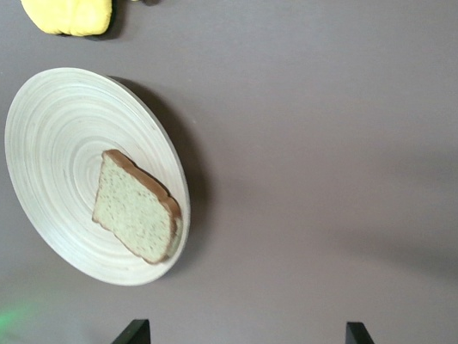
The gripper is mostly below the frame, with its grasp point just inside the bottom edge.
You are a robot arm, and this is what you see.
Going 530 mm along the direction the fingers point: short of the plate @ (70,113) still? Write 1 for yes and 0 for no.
0

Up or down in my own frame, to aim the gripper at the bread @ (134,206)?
It's up in the gripper's frame.

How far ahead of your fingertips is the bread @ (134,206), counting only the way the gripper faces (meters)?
0.279 m forward.

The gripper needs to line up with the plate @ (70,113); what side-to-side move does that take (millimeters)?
255 mm left, more or less.

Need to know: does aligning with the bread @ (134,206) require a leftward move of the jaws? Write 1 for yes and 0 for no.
1

